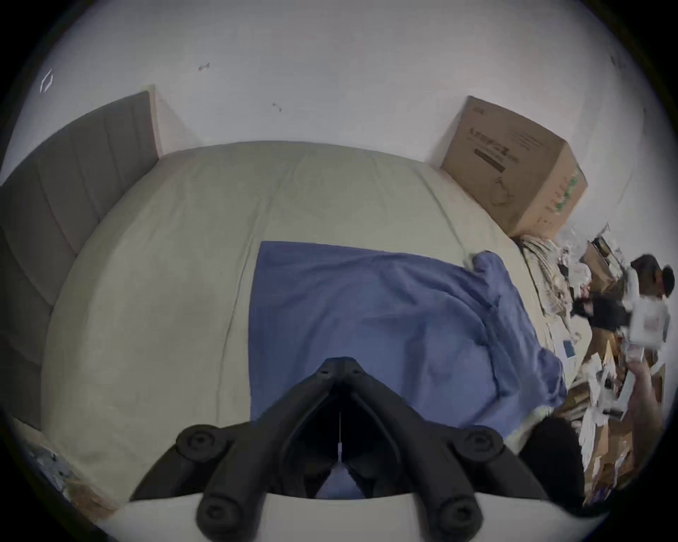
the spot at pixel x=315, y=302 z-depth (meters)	0.290
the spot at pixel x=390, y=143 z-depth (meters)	0.853
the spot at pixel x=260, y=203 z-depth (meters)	0.418
